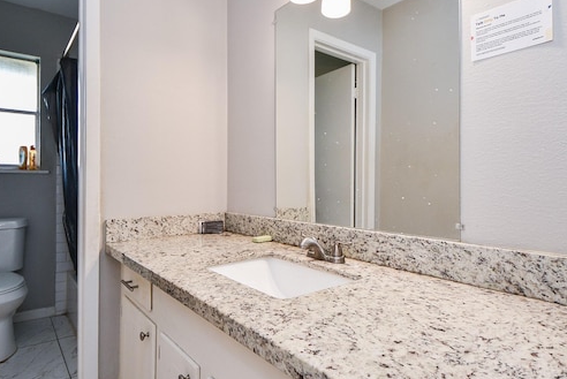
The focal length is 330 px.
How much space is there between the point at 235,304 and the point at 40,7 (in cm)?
307

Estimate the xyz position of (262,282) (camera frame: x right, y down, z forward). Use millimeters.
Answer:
(-74, 325, 1140)

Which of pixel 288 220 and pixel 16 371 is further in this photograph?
pixel 16 371

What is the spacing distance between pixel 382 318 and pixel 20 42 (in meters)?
3.22

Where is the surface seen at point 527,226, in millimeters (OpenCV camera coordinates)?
(557, 85, 757)

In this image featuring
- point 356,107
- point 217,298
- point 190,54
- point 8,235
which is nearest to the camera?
point 217,298

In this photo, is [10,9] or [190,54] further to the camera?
[10,9]

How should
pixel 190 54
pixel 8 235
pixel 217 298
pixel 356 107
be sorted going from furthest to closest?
1. pixel 8 235
2. pixel 190 54
3. pixel 356 107
4. pixel 217 298

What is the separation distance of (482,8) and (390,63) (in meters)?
0.29

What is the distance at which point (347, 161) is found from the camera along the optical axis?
122 cm

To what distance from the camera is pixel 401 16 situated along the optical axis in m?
1.04

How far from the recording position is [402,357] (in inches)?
18.3

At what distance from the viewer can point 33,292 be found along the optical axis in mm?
2525

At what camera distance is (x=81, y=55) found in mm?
1351

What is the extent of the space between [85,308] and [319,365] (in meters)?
1.27

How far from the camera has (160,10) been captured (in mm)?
1525

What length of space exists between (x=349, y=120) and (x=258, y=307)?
80 cm

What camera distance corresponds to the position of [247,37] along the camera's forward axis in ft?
5.31

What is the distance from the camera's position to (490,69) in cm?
82

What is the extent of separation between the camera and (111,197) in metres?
1.39

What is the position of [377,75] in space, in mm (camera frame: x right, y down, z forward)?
(315, -383, 1116)

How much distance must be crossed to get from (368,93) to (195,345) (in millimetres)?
939

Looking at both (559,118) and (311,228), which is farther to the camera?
(311,228)
